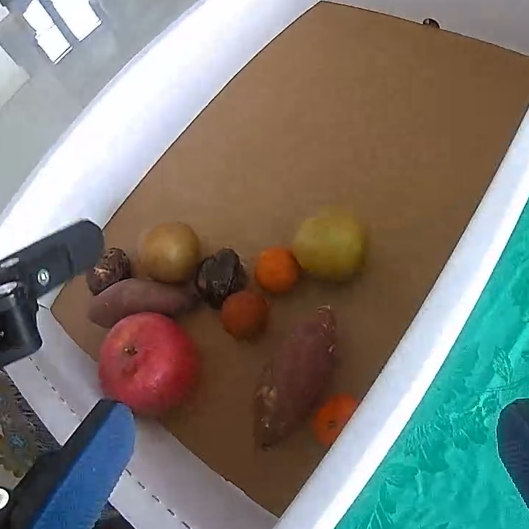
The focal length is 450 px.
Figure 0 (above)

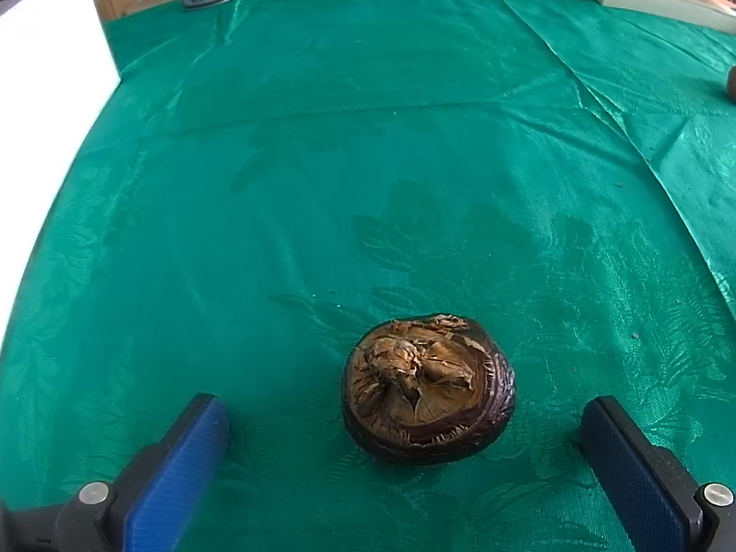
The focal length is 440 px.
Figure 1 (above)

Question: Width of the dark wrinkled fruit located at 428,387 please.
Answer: Approx. 1.5 inches

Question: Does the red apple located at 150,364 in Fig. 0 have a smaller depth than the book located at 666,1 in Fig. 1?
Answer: Yep

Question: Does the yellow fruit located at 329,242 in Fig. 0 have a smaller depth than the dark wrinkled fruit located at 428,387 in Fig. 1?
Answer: Nope

